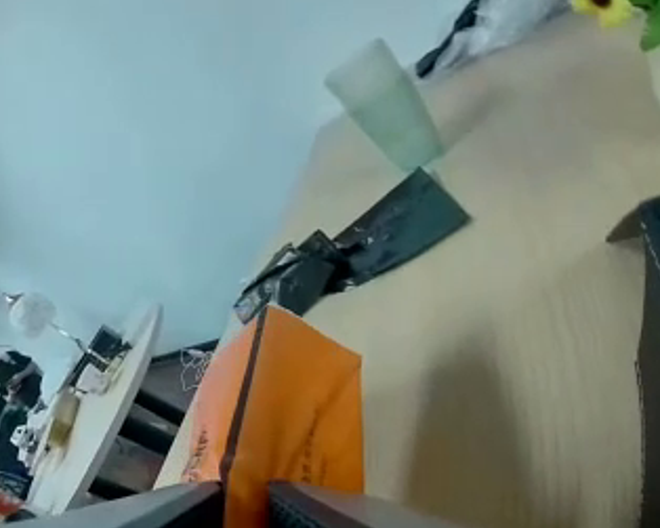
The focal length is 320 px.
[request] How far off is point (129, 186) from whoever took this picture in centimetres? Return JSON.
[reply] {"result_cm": 114.5}
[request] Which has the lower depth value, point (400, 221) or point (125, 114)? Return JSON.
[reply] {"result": "point (400, 221)"}
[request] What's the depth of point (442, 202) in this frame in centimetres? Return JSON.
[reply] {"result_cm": 30.5}
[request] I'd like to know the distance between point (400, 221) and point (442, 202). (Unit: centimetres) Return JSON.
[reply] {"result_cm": 4.5}
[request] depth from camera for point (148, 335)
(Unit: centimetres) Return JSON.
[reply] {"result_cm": 79.0}
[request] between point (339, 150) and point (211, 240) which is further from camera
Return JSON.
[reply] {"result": "point (211, 240)"}
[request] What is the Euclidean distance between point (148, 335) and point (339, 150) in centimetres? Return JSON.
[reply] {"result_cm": 70.1}
